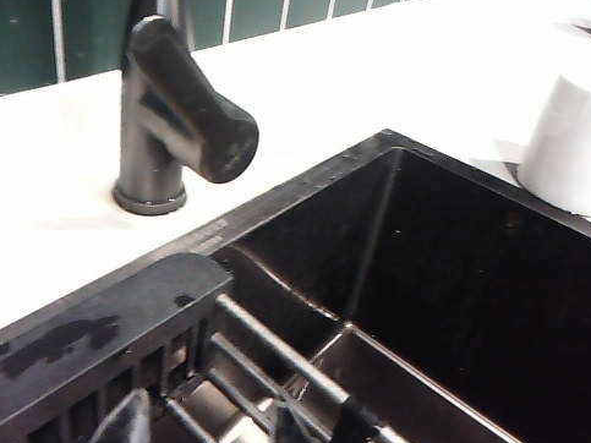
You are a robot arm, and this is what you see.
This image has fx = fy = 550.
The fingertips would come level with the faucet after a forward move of 0.193 meters.
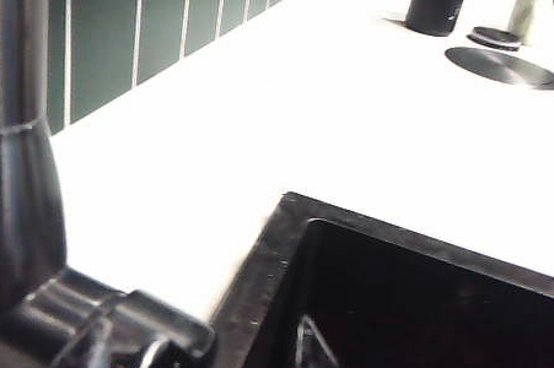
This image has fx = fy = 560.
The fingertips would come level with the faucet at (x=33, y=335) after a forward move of 0.049 meters.
